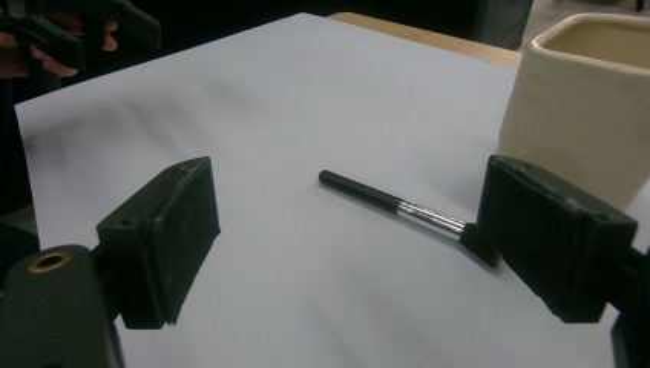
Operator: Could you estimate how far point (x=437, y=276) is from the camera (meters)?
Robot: 0.203 meters
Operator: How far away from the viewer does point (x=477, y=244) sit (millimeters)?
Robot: 207 millimeters
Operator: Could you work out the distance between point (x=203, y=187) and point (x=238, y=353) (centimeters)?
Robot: 13.2 centimeters
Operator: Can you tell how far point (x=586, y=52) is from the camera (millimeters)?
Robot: 220 millimeters
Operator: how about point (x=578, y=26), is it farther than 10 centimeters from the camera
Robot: yes
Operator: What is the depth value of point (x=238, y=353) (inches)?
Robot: 7.1 inches
